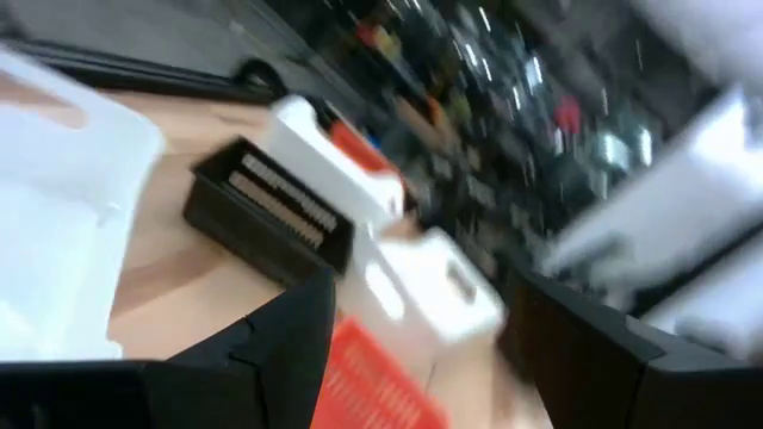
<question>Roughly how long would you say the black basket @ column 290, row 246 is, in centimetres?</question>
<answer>close to 16 centimetres</answer>
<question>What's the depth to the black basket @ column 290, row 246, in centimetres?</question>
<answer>I'd estimate 33 centimetres.</answer>
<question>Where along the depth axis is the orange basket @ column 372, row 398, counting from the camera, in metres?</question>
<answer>Roughly 0.29 metres from the viewpoint.</answer>
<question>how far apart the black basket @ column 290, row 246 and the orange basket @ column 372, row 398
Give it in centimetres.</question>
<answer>Approximately 14 centimetres.</answer>
